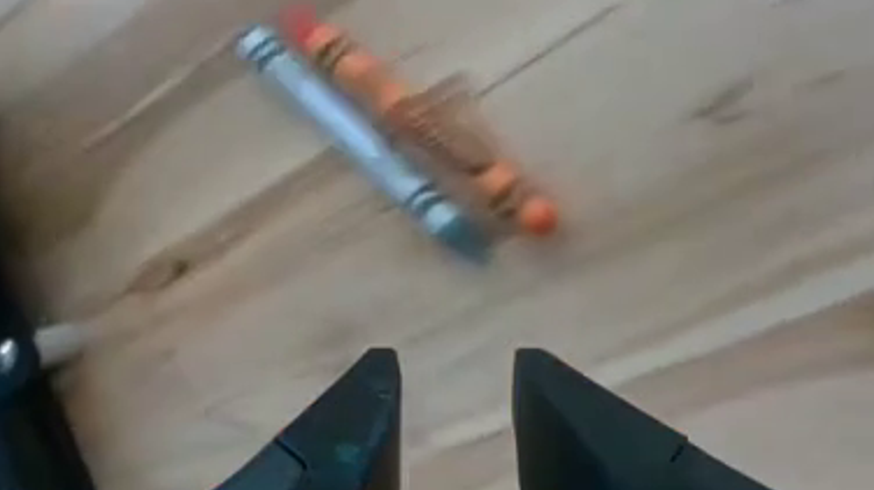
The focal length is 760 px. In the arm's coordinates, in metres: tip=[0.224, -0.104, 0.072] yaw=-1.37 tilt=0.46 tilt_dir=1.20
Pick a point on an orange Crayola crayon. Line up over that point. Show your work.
Orange Crayola crayon: pixel (454, 145)
Going straight down, the gripper lands at: (568, 300)
Error right in the image ≈ -0.030 m
Error up in the image ≈ 0.039 m
Image right, in the arm's axes = (cos(yaw), sin(yaw)) = (cos(-1.37), sin(-1.37)) = (0.199, -0.980)
Image up, in the arm's axes = (-sin(yaw), cos(yaw)) = (0.980, 0.199)
Move = error right × image right + error up × image up = -0.030 × (0.199, -0.980) + 0.039 × (0.980, 0.199) = (0.032, 0.037) m
Target = tip + move = (0.224, -0.104) + (0.032, 0.037) = (0.256, -0.067) m
Distance to move = √(0.032² + 0.037²) = 0.049 m
Already lined up (within 0.02 m)? 0.049 ≥ 0.02, so no
